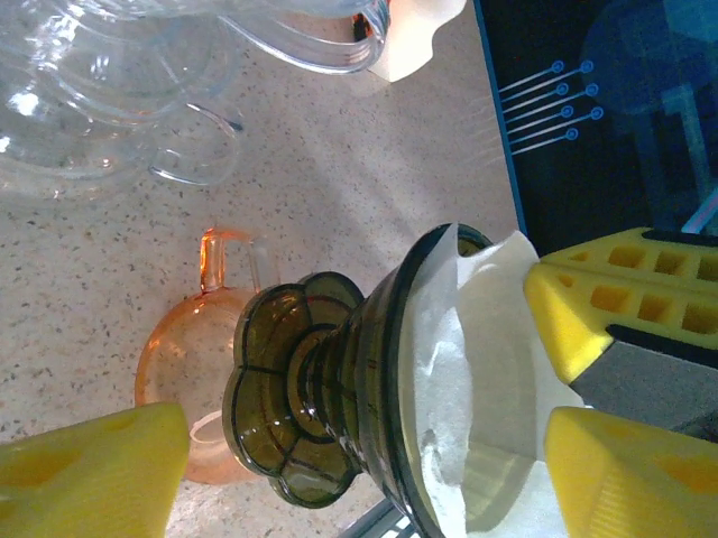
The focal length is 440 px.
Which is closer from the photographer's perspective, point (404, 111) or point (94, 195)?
point (94, 195)

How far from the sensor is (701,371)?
0.112 metres

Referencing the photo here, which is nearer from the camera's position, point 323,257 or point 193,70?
point 193,70

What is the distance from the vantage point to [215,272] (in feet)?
0.744

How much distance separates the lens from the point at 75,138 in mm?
213

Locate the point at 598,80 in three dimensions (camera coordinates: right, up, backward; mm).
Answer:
(359, 282, -647)

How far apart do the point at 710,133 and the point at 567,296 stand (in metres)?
0.616

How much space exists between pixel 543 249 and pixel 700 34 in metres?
0.345

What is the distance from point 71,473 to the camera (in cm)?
6.2

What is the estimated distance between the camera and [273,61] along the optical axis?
0.328 metres

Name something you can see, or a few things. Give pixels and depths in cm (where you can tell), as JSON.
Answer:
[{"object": "dripper", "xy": [337, 405], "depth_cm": 14.5}, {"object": "coffee filter", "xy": [482, 370]}]

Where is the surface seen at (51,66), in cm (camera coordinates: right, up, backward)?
(-8.5, 5.6, -12.0)

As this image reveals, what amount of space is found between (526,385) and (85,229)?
0.209 metres

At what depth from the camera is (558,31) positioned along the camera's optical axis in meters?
0.677

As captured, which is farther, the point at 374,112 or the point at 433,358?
the point at 374,112

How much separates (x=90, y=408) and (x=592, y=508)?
8.13 inches

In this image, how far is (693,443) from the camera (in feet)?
0.233

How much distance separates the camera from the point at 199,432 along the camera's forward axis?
23.3cm
